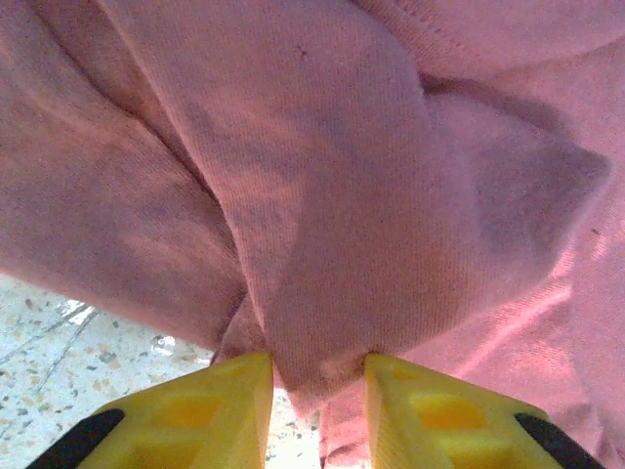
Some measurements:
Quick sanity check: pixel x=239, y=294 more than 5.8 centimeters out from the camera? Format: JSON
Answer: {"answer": true}
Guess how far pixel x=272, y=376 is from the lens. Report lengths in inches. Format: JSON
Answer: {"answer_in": 3.7}
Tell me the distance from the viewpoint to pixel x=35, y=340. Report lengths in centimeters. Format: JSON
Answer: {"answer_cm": 9.8}
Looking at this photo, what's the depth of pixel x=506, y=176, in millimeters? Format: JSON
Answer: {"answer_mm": 92}
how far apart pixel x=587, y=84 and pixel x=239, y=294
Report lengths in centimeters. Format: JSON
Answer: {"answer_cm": 11.8}
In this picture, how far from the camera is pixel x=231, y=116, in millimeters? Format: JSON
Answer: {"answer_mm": 82}
